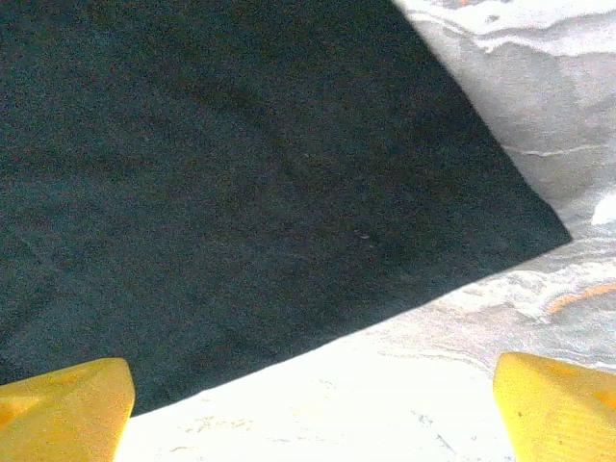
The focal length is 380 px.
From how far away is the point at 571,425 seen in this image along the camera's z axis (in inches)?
2.69

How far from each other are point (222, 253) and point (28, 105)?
116mm

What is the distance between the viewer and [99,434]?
82 millimetres

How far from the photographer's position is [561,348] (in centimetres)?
12.8

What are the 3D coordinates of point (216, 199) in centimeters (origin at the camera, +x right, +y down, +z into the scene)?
(-3.9, -1.3, 15.8)

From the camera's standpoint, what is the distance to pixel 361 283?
14.6 centimetres

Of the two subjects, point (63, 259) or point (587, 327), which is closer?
point (587, 327)

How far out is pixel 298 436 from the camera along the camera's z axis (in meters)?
0.21

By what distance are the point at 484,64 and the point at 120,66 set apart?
0.13m

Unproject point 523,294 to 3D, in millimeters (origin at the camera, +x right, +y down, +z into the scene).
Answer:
(71, 21, 125)

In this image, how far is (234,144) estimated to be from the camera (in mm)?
142

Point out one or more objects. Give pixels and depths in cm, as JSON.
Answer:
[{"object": "black hem", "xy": [310, 341], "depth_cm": 17.1}]

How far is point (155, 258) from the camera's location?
0.19 m

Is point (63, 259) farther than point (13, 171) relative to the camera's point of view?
Yes

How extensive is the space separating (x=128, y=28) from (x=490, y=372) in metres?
0.19

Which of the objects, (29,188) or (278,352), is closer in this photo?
(278,352)

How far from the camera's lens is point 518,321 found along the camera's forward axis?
130mm

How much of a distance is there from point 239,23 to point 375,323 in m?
0.12
